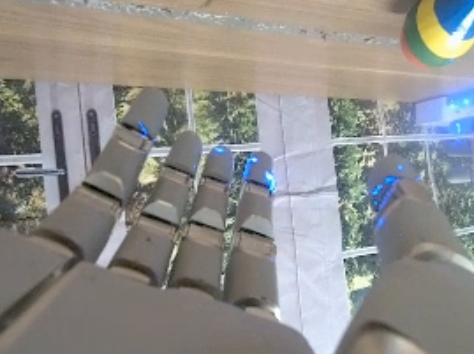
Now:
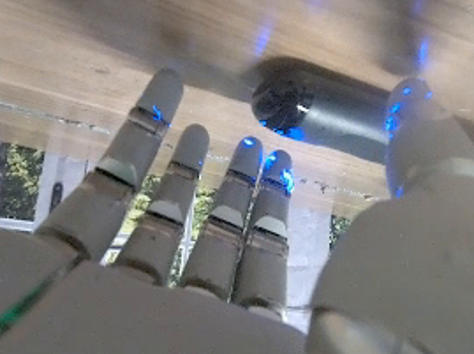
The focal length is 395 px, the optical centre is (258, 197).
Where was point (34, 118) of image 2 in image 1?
[24, 9]
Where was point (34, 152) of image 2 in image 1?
[23, 83]
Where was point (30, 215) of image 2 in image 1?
[37, 147]
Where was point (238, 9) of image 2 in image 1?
out of view
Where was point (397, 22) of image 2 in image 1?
out of view
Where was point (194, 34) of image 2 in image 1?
out of view
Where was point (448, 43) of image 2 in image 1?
out of view
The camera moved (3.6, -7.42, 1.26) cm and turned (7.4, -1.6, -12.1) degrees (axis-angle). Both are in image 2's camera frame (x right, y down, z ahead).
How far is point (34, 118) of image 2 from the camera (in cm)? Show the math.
Same point in image 1: (24, 9)
Lens distortion: small, but non-square pixels can throw off triangulation
Estimated depth ≈ 33.1 cm
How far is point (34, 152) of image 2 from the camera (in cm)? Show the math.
Same point in image 1: (23, 83)
Lens distortion: small, but non-square pixels can throw off triangulation
Estimated depth ≈ 52.9 cm
